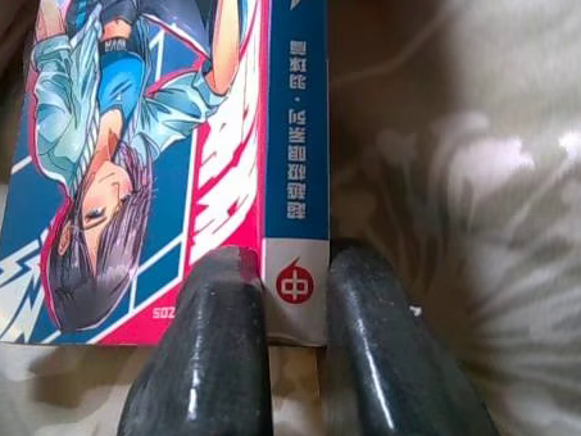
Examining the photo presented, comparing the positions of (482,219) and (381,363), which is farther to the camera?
(482,219)

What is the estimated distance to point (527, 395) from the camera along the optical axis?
89mm

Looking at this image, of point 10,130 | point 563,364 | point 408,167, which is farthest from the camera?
point 10,130

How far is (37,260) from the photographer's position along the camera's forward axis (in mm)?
179

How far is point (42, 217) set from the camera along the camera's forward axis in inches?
7.26

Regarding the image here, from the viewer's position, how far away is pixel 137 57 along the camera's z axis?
16.6cm

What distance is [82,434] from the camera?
0.150 meters

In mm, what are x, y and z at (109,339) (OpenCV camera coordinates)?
(-51, 34, 142)

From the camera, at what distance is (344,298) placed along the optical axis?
76 millimetres

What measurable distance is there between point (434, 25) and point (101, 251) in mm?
113

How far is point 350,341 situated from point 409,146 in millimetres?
55

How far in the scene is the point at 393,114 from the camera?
0.114 meters

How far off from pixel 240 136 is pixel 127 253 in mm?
55

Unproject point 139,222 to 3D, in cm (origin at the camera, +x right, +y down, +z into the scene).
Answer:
(-4.4, 0.1, 14.7)

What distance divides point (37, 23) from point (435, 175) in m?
0.188

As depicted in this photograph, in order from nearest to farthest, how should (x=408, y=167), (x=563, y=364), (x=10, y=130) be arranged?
(x=563, y=364)
(x=408, y=167)
(x=10, y=130)

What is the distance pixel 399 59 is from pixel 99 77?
113mm

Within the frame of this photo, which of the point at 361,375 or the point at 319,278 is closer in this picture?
the point at 361,375

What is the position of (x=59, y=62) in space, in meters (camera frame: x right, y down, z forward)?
(-0.091, -0.061, 0.199)

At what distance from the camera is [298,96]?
96 mm

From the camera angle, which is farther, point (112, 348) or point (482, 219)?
point (112, 348)

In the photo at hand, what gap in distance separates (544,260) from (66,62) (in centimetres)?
18.2

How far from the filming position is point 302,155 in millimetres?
93
